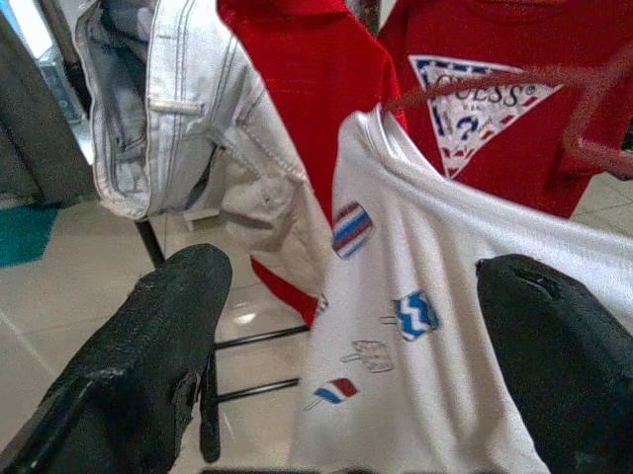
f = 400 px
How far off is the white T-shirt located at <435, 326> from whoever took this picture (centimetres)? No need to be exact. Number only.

28

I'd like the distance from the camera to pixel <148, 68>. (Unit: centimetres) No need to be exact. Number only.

41

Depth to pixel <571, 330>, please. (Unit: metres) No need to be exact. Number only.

0.07

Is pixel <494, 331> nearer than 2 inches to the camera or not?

no

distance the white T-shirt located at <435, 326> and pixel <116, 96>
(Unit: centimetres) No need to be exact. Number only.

54

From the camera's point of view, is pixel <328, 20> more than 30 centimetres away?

yes

